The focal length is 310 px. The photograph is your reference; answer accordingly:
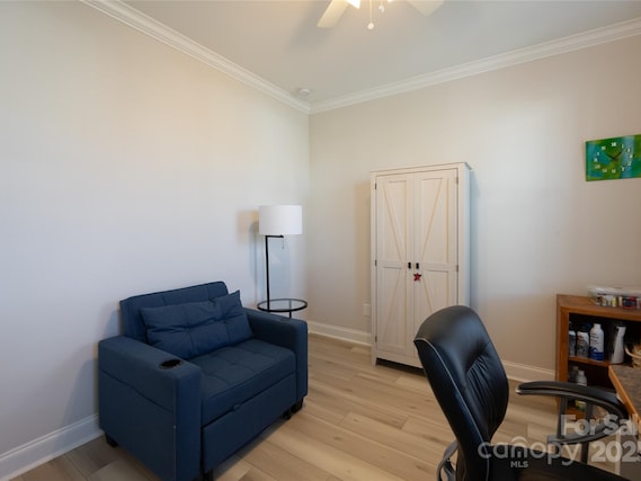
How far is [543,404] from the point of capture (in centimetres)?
235

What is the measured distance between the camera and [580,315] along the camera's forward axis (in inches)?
93.7

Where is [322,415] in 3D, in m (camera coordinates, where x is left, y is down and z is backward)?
(-0.01, 1.26, -2.20)

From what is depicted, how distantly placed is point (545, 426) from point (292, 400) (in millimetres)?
1713

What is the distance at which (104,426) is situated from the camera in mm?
1866

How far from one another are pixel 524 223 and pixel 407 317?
128 cm

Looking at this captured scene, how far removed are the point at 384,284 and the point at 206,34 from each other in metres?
2.57

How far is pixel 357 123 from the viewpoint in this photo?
3455mm

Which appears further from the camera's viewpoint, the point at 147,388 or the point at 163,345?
the point at 163,345

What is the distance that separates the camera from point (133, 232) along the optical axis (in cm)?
213

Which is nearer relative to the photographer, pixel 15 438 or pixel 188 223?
pixel 15 438

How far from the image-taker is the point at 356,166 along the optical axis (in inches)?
137

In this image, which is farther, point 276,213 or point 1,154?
point 276,213

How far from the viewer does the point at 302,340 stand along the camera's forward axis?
2227 millimetres

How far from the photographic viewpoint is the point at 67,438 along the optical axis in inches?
71.4

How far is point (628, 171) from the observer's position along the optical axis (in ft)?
7.48

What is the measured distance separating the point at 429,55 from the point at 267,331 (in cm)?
268

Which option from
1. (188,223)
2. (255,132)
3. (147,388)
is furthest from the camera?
(255,132)

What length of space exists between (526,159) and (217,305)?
2.81m

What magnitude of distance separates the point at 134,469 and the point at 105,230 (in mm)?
1423

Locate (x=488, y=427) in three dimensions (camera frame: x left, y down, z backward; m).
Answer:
(-0.61, 0.68, -1.12)

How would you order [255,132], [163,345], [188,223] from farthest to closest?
1. [255,132]
2. [188,223]
3. [163,345]

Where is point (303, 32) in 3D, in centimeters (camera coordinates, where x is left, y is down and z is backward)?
(13, -158, -231)
